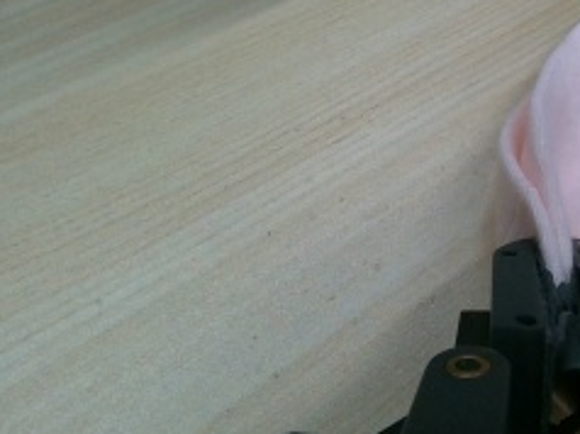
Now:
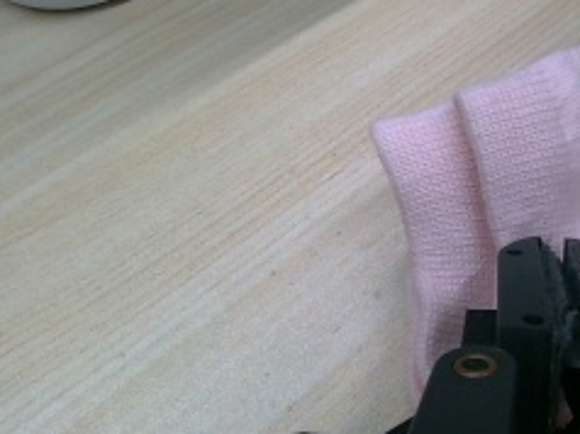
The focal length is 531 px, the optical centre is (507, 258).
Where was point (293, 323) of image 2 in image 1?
[287, 286]
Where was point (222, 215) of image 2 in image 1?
[220, 167]
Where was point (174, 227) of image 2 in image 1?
[166, 173]
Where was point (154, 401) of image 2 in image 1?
[131, 353]
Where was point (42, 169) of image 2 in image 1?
[23, 94]
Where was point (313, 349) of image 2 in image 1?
[305, 316]
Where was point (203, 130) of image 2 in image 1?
[205, 75]
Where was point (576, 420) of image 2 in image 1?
on the gripper
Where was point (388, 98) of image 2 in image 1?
[404, 67]
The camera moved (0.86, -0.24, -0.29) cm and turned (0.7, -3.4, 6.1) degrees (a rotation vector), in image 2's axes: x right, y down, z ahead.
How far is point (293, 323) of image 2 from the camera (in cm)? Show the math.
In image 1: (287, 286)
Lens distortion: small
Without the rotation = (287, 286) rotated by (-0.7, 3.4, -6.1) degrees = (327, 313)
Parallax in x = 327 - 293 = 34 px
Pixels from centre = 327 - 507 = -180 px
Depth = (focal length * move right - pixels from centre * move ahead) / parallax = (531 * 0.86 - (-180) * (-0.29)) / 34 = (456.66 - 52.2) / 34 = 404.46 / 34 = 11.9 cm
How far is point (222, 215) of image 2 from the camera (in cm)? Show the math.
In image 1: (220, 167)
Lens distortion: small
Without the rotation = (220, 167) rotated by (-0.7, 3.4, -6.1) degrees = (253, 205)
Parallax in x = 253 - 222 = 31 px
Pixels from centre = 253 - 507 = -254 px
Depth = (focal length * move right - pixels from centre * move ahead) / parallax = (531 * 0.86 - (-254) * (-0.29)) / 31 = (456.66 - 73.66) / 31 = 383 / 31 = 12.4 cm
